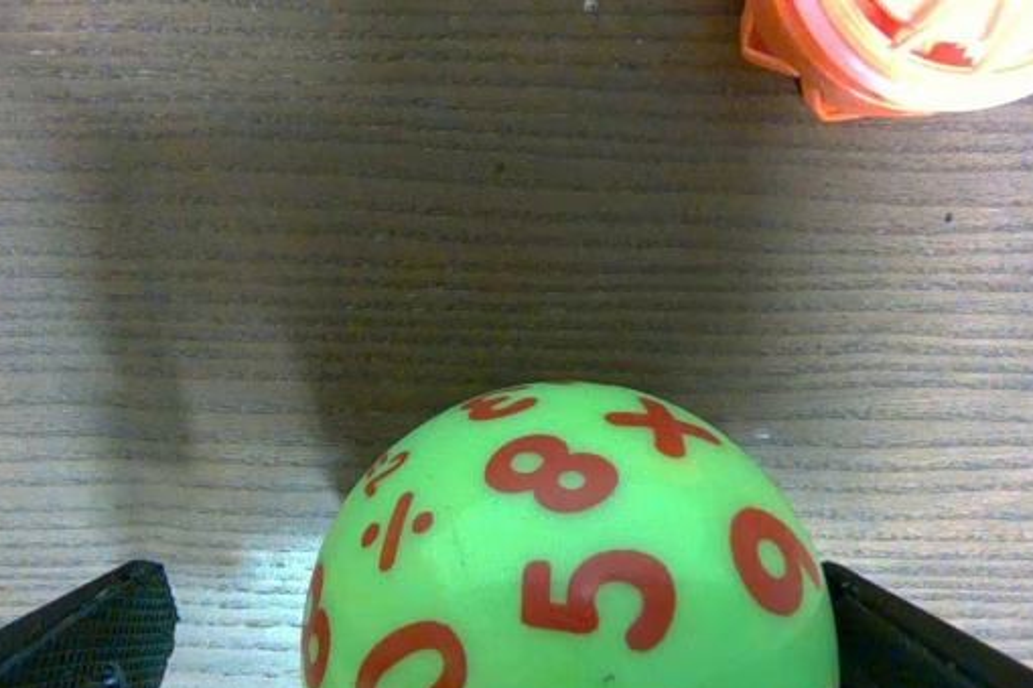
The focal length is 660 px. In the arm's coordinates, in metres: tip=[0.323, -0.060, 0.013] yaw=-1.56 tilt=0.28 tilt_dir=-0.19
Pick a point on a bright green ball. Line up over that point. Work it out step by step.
Bright green ball: pixel (571, 569)
Going straight down, the gripper lands at: (461, 526)
Error right in the picture ≈ 0.009 m
Error up in the picture ≈ 0.019 m (measured parallel to the ground, though from here the point appears below the landing spot)
Picture right, in the arm's axes = (cos(yaw), sin(yaw)) = (cos(-1.56), sin(-1.56)) = (0.011, -1.000)
Picture up, in the arm's axes = (-sin(yaw), cos(yaw)) = (1.000, 0.011)
Move = error right × picture right + error up × picture up = 0.009 × (0.011, -1.000) + 0.019 × (1.000, 0.011) = (0.019, -0.009) m
Target = tip + move = (0.323, -0.060) + (0.019, -0.009) = (0.342, -0.069) m
Length of the move = √(0.019² + (-0.009)²) = 0.021 m
Lined up before the move (within 0.02 m)? 0.021 ≥ 0.02, so no
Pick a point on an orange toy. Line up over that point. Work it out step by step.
Orange toy: pixel (906, 47)
Going straight down, the gripper lands at: (461, 526)
Error right in the picture ≈ 0.056 m
Error up in the picture ≈ 0.076 m
Picture right, in the arm's axes = (cos(yaw), sin(yaw)) = (cos(-1.56), sin(-1.56)) = (0.011, -1.000)
Picture up, in the arm's axes = (-sin(yaw), cos(yaw)) = (1.000, 0.011)
Move = error right × picture right + error up × picture up = 0.056 × (0.011, -1.000) + 0.076 × (1.000, 0.011) = (0.077, -0.055) m
Target = tip + move = (0.323, -0.060) + (0.077, -0.055) = (0.400, -0.115) m
Length of the move = √(0.077² + (-0.055)²) = 0.095 m
Lined up before the move (within 0.02 m)? 0.095 ≥ 0.02, so no
